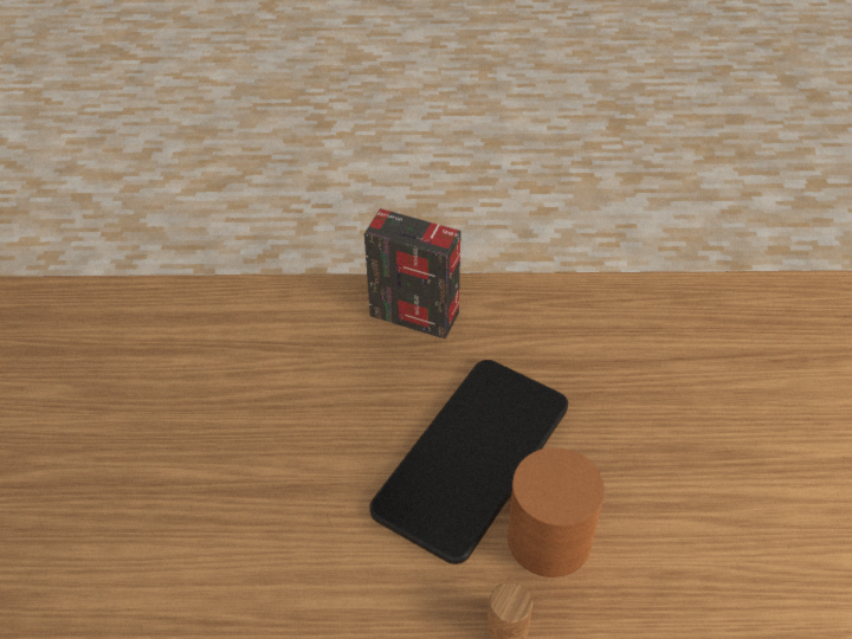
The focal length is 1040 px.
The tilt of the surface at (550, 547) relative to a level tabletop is 90°.
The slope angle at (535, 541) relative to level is 90°.
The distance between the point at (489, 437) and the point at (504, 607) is 14.4cm.
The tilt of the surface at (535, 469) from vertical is 90°.
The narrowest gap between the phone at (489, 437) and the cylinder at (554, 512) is 1.0cm.
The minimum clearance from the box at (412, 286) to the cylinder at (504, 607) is 22.4cm.
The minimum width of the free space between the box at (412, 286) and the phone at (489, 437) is 3.7cm.
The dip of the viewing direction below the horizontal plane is 49°.
